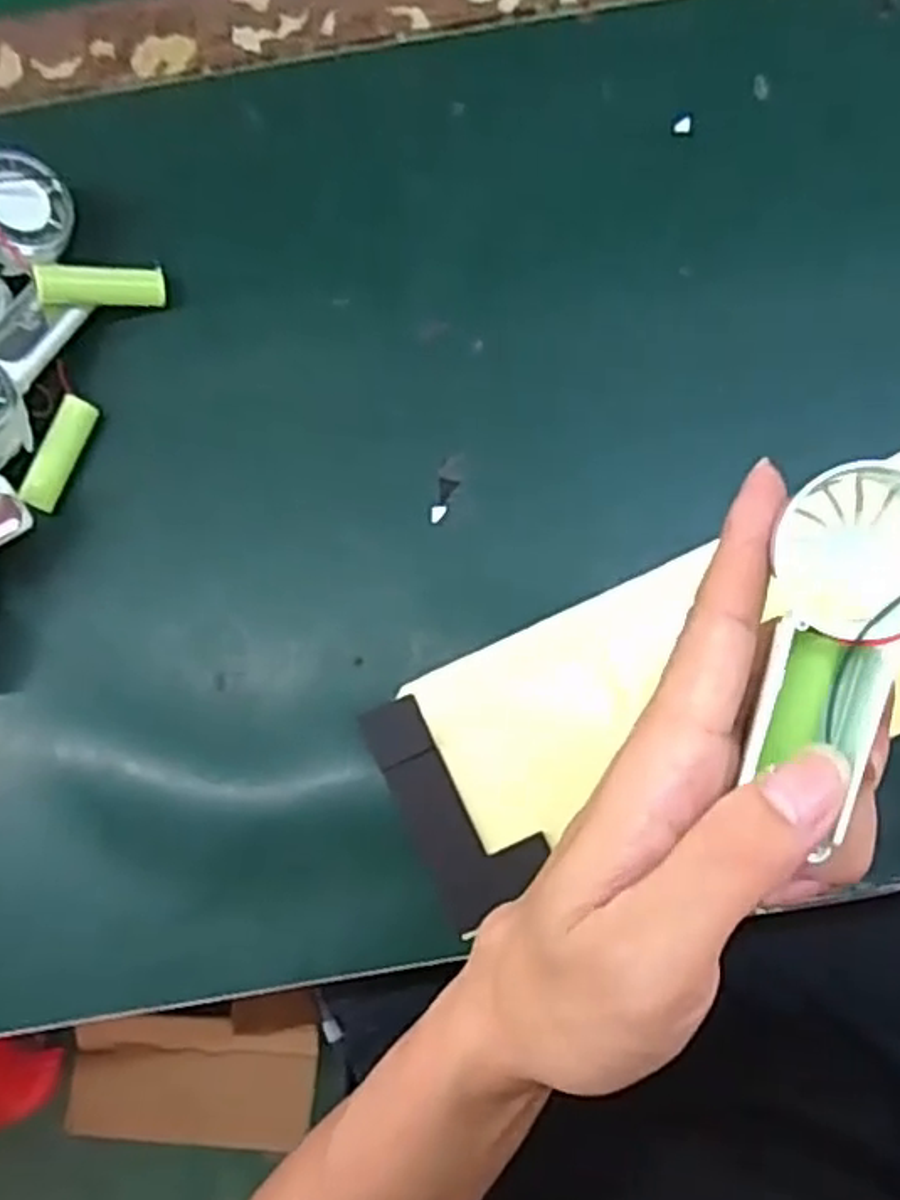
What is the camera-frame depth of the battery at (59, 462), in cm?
42.2
